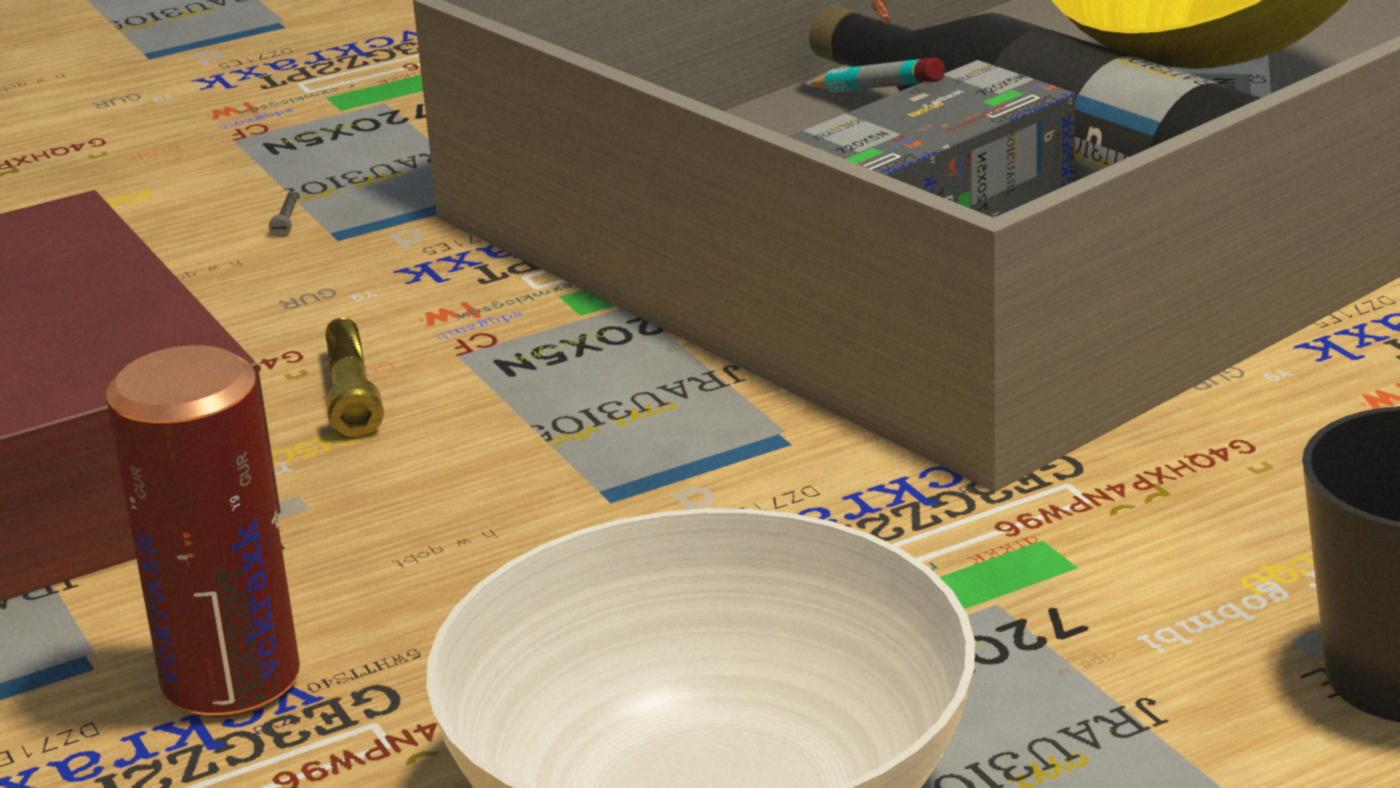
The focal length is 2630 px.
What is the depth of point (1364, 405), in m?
1.14
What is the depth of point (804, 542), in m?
0.96
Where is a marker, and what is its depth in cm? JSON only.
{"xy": [881, 75], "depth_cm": 132.0}
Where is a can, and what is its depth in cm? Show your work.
Position in the image: (205, 529)
Endpoints: (174, 347), (235, 715)
Span in the image = √((235 − 174)² + (715 − 347)²) = 373 px
True span ≈ 14.0 cm
Distance = focal length × true span / span in the image = 2630 × 14.0 / 373 = 98.7 cm
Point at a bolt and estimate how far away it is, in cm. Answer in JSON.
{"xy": [350, 384], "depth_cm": 116.1}
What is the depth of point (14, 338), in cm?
111.2
